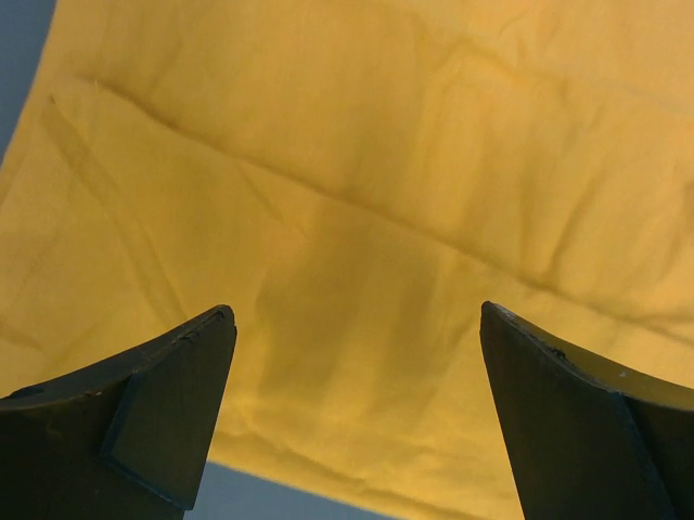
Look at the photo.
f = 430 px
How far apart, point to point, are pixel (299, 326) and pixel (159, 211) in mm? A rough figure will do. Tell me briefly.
That's roughly 77 millimeters.
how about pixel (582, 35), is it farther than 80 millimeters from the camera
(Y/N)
Y
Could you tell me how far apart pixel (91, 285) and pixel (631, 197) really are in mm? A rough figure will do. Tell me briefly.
Around 243 millimeters, point to point.
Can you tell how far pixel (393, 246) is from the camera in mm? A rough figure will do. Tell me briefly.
185 millimeters from the camera.
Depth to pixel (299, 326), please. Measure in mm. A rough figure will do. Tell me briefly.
184 millimeters.
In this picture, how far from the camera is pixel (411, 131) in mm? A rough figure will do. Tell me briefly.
It's about 184 millimeters away.
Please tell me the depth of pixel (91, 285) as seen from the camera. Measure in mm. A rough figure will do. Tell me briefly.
About 178 millimeters.
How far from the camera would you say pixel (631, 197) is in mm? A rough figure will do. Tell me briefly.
193 millimeters, roughly.
